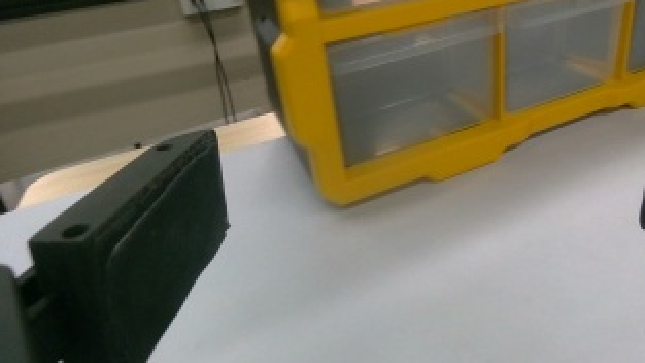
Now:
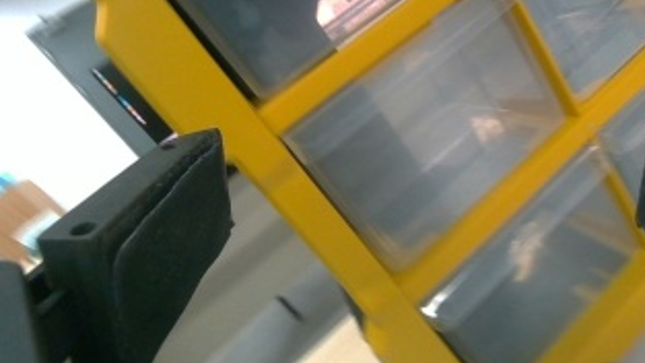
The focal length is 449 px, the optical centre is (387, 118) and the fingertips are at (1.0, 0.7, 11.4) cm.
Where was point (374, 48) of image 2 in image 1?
out of view
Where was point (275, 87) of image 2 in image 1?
out of view
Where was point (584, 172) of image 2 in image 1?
[483, 23]
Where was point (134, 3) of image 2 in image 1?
out of view
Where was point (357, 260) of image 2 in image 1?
out of view
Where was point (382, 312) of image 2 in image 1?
[298, 26]
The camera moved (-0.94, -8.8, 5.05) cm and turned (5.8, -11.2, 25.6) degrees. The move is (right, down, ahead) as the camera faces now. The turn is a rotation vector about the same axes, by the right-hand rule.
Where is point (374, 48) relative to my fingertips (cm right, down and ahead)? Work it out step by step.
Match in image 1: out of view, so can't triangulate
Depth ~ 17.7 cm
Right of the camera = (x - centre x) * depth / focal length = (374 - 387) * 17.7 / 449 = -0.5 cm
Down from the camera = (y - centre y) * depth / focal length = (48 - 118) * 17.7 / 449 = -2.8 cm
Offset = (right, down, depth) - fingertips = (-0.5, -2.8, 17.7) - (1.0, 0.7, 11.4) = (-1.5, -3.5, 6.3) cm
Is that point where the fingertips would close? no
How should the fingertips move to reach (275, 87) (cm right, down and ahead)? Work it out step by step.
Match in image 1: out of view, so can't triangulate
Depth ~ 17.1 cm
Right of the camera = (x - centre x) * depth / focal length = (275 - 387) * 17.1 / 449 = -4.3 cm
Down from the camera = (y - centre y) * depth / focal length = (87 - 118) * 17.1 / 449 = -1.2 cm
Offset = (right, down, depth) - fingertips = (-4.3, -1.2, 17.1) - (1.0, 0.7, 11.4) = (-5.3, -1.9, 5.7) cm
Is that point where the fingertips would close? no
